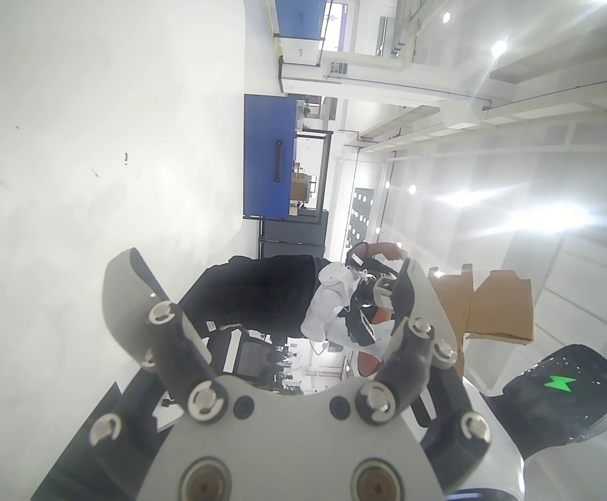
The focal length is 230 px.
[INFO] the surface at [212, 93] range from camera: 0.416 m
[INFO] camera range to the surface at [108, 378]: 0.206 m
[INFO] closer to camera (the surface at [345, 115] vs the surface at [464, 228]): the surface at [464, 228]
